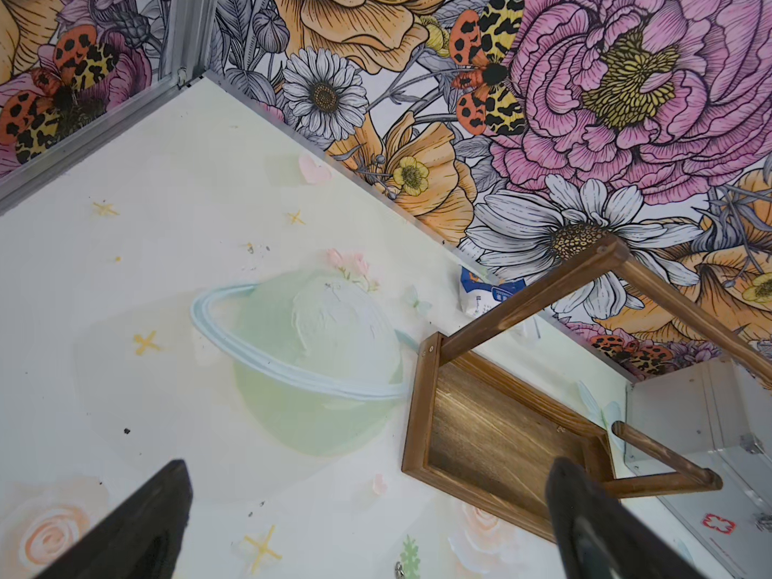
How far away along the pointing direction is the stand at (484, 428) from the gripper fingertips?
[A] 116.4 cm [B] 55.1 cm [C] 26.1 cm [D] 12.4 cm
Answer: [C]
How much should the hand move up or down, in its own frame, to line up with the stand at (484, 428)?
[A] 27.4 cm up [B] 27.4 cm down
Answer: [B]
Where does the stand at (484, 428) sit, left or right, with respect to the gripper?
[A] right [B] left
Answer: [A]
